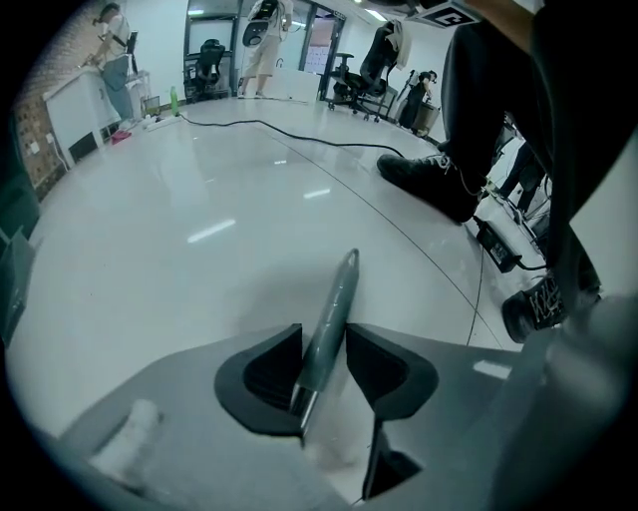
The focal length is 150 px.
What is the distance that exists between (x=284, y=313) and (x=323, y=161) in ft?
0.987

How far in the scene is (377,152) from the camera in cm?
41.0

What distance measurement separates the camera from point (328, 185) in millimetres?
237

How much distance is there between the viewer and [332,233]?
17.8 centimetres

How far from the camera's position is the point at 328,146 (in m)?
0.362

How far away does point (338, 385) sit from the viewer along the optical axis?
9.2 cm

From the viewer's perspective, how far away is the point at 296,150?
0.309 metres

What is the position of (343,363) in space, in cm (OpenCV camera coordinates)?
(1.7, 9.3, 10.6)

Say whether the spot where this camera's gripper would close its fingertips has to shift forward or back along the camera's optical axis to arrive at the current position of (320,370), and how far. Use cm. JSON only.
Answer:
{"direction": "back", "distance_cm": 2.2}

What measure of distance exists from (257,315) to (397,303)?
0.132m

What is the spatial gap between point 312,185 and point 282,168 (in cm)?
7.4

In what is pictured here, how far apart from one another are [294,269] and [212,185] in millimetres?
195

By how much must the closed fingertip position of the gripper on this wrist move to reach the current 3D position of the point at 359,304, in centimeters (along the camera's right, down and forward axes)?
(2.6, -0.3, 2.3)

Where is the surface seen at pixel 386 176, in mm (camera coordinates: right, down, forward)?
(135, -158, 289)

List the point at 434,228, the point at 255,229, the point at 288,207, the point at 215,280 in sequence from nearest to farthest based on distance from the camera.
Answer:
the point at 215,280, the point at 255,229, the point at 288,207, the point at 434,228

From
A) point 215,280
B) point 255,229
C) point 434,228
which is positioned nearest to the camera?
point 215,280

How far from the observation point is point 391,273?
0.522 feet

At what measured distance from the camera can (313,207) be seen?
19.8 centimetres

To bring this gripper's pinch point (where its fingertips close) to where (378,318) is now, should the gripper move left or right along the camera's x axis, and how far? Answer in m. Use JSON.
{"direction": "right", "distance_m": 0.043}

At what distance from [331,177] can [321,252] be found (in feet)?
0.540

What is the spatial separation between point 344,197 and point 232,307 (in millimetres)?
205

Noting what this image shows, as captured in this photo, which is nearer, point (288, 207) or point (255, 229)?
point (255, 229)

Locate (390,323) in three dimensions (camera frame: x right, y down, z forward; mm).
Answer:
(63, 69, 127)

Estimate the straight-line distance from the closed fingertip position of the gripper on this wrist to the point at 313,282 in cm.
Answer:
4.0

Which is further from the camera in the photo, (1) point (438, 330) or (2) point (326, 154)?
(2) point (326, 154)

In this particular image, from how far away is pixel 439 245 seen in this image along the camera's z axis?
0.206 m

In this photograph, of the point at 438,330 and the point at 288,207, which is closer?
the point at 438,330
